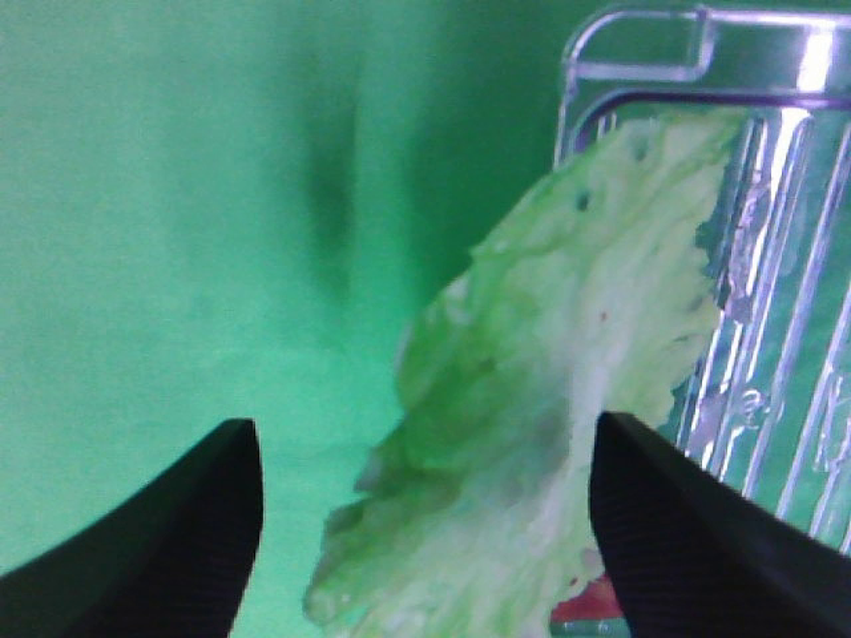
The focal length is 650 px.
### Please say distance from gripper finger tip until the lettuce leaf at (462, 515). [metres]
0.018 meters

